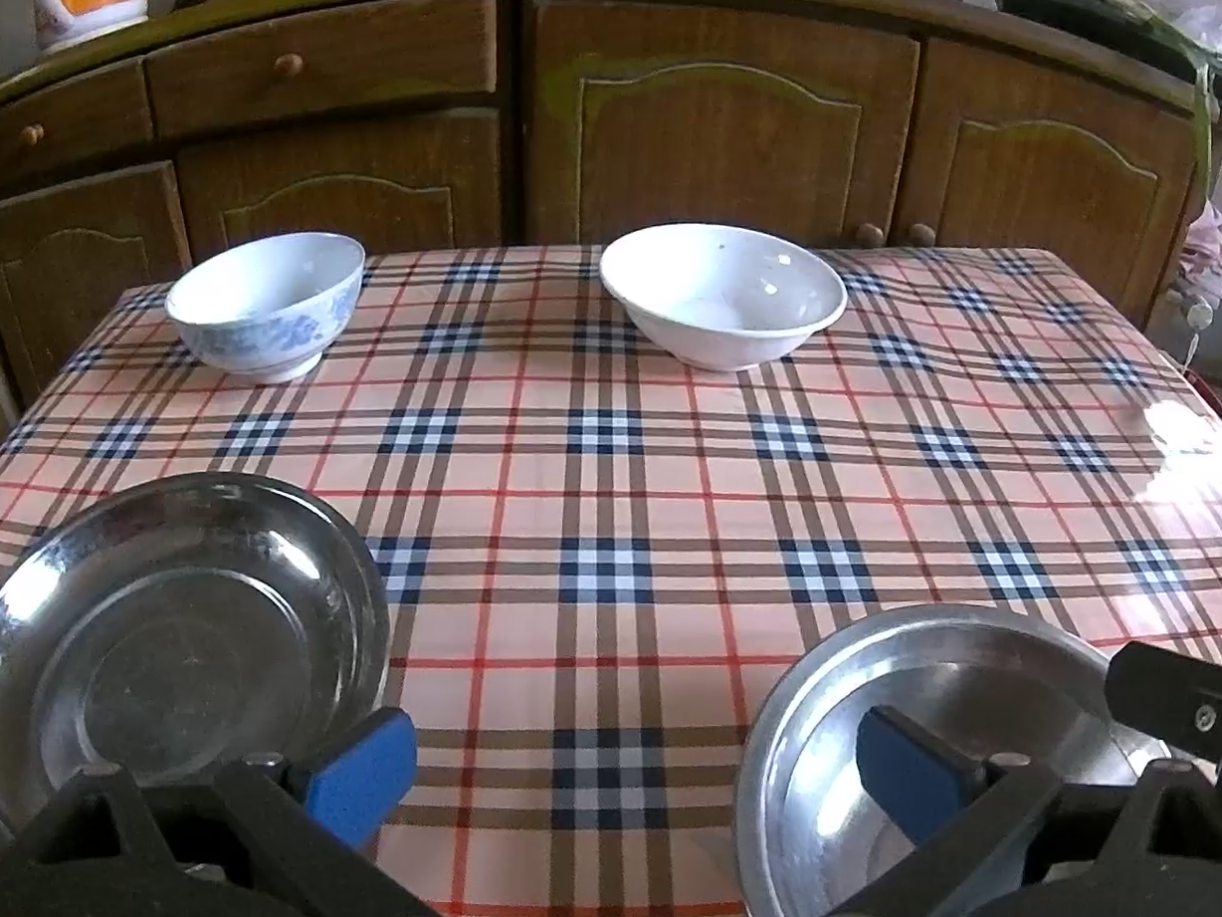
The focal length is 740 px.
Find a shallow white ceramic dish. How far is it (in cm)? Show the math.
Position in the image: (721, 296)
Edges: (602, 278), (838, 317)
Size in the image = √((838 − 602)² + (317 − 278)²) = 239 px
Physical size ≈ 14.2 cm
Distance from the camera = focal length × physical size ÷ size in the image = 740 × 14.2 ÷ 239 = 44.0 cm
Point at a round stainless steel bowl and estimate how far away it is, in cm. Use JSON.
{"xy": [987, 677], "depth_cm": 25.0}
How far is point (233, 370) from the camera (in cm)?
38.5
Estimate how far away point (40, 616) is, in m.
0.262
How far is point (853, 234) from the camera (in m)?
0.697
